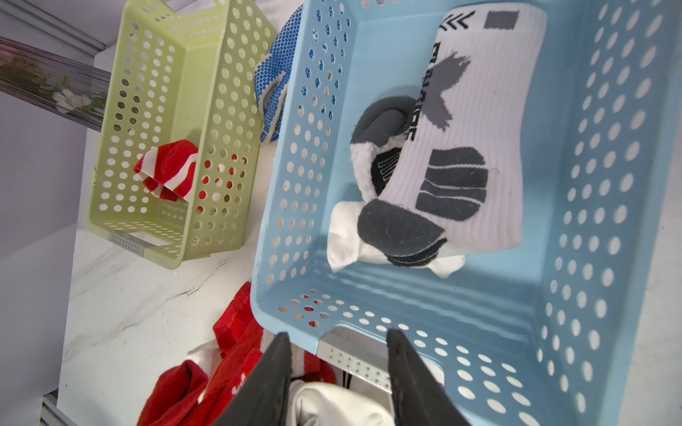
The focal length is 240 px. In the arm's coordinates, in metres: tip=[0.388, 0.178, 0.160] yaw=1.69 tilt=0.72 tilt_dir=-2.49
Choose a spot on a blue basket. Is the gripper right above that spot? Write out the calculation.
Blue basket: pixel (526, 326)
Where the gripper would land: (400, 287)
Error right in the picture ≈ 0.094 m
Error up in the picture ≈ -0.020 m
Picture right, in the arm's axes = (cos(yaw), sin(yaw)) = (cos(1.69), sin(1.69)) = (-0.119, 0.993)
Picture up, in the arm's axes = (-sin(yaw), cos(yaw)) = (-0.993, -0.119)
Move = error right × picture right + error up × picture up = 0.094 × (-0.119, 0.993) + (-0.020) × (-0.993, -0.119) = (0.009, 0.096) m
New position = tip + move = (0.388, 0.178) + (0.009, 0.096) = (0.397, 0.274) m
Length of the move = √(0.009² + 0.096²) = 0.096 m
Lined up (within 0.02 m)? 0.096 ≥ 0.02, so no
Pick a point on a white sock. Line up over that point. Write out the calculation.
White sock: pixel (455, 184)
Where the gripper would land: (400, 287)
Error right in the picture ≈ 0.049 m
Error up in the picture ≈ 0.076 m
Picture right, in the arm's axes = (cos(yaw), sin(yaw)) = (cos(1.69), sin(1.69)) = (-0.119, 0.993)
Picture up, in the arm's axes = (-sin(yaw), cos(yaw)) = (-0.993, -0.119)
Move = error right × picture right + error up × picture up = 0.049 × (-0.119, 0.993) + 0.076 × (-0.993, -0.119) = (-0.081, 0.040) m
New position = tip + move = (0.388, 0.178) + (-0.081, 0.040) = (0.307, 0.218) m
Length of the move = √((-0.081)² + 0.040²) = 0.090 m
Lined up before moving (within 0.02 m)? 0.090 ≥ 0.02, so no
